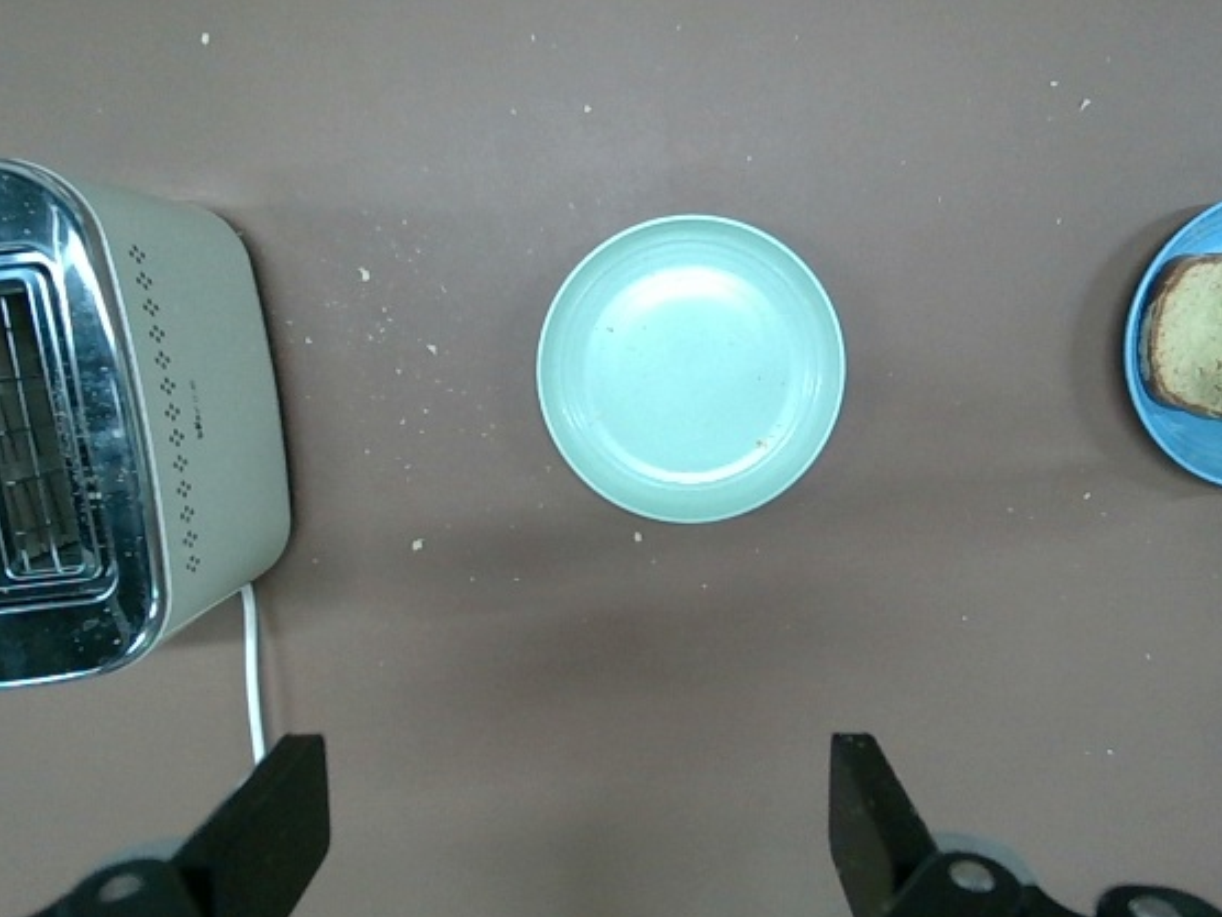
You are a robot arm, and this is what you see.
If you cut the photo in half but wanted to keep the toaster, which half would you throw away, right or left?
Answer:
right
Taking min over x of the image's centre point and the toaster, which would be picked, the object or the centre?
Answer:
the object
